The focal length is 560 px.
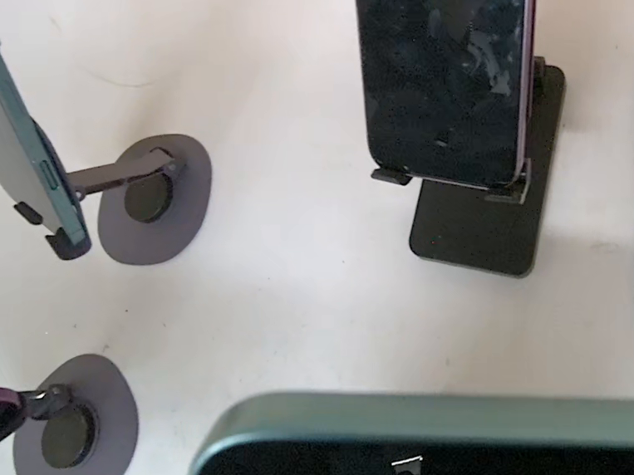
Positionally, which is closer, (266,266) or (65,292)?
(266,266)

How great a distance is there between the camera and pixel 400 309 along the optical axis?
1.021ft

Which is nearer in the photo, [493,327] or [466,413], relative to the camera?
[466,413]

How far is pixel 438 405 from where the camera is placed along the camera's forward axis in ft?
0.228

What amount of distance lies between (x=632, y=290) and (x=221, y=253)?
244mm

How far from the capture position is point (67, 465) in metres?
0.382

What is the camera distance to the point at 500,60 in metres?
0.201

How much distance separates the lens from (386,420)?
69mm

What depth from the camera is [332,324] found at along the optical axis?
0.329 meters

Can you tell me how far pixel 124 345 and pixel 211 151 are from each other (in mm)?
124

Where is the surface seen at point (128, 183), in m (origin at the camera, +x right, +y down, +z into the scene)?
(-0.106, -0.032, 0.375)

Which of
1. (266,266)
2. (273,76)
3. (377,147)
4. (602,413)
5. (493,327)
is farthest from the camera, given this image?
(273,76)

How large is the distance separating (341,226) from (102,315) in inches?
6.51

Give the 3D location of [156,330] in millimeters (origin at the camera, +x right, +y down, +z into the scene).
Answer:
(-90, 51, 383)

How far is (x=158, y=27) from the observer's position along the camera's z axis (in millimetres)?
443

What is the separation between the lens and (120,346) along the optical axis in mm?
392

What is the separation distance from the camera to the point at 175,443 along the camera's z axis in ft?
1.177

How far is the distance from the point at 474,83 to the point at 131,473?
28.9cm

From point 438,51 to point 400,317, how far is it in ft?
0.483

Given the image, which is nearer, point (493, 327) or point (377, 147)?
point (377, 147)

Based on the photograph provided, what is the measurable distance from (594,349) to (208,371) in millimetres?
221

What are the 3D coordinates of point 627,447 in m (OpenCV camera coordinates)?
(0.036, 0.023, 0.059)

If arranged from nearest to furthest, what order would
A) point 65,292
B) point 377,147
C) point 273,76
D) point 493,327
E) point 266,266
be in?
point 377,147 < point 493,327 < point 266,266 < point 273,76 < point 65,292
